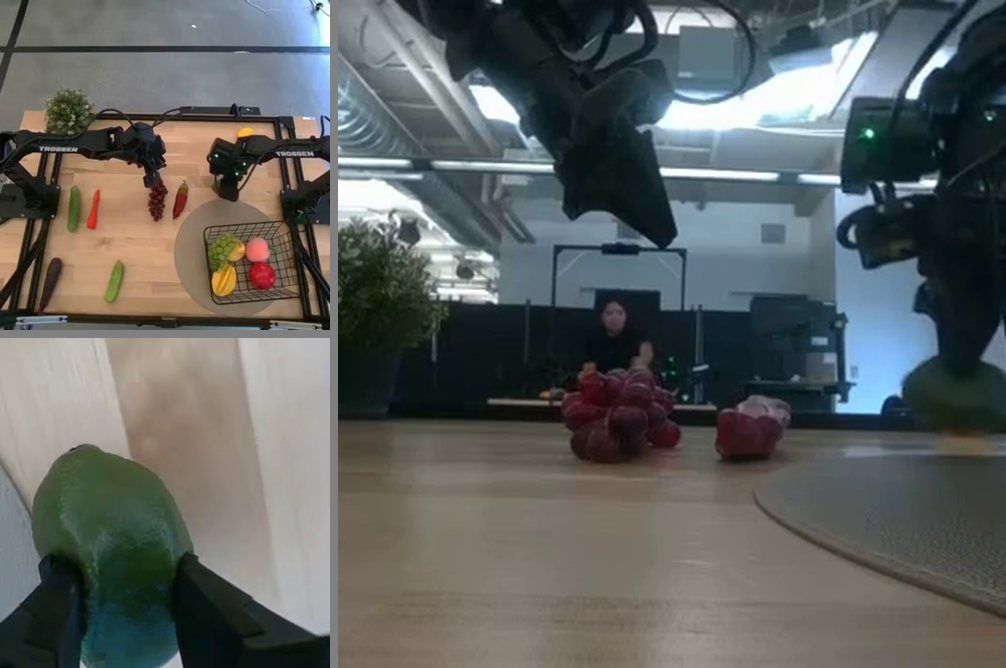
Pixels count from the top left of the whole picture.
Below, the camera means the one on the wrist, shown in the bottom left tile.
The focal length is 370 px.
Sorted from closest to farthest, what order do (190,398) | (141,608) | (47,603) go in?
(47,603) → (141,608) → (190,398)

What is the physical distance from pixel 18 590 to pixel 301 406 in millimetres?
136

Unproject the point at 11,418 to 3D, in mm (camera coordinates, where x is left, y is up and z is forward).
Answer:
(64, 36, 144)

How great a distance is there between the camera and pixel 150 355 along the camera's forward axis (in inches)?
5.61

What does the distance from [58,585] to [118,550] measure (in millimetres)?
18

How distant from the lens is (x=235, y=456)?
5.87 inches

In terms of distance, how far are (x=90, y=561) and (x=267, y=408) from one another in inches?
3.75

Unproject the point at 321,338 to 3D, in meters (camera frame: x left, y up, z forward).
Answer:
(-0.054, 0.058, 0.144)

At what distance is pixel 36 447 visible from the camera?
5.74 inches

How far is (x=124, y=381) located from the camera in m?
0.144

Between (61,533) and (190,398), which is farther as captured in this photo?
(190,398)

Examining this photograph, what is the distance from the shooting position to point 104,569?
8.7 cm

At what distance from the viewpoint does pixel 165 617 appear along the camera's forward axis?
0.311ft

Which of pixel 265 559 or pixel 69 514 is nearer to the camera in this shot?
pixel 69 514

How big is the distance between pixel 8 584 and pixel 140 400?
9.7 centimetres

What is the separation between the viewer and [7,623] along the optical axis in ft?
0.199

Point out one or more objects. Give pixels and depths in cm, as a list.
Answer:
- avocado [110,562]: 8.8 cm

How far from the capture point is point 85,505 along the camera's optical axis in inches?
3.68
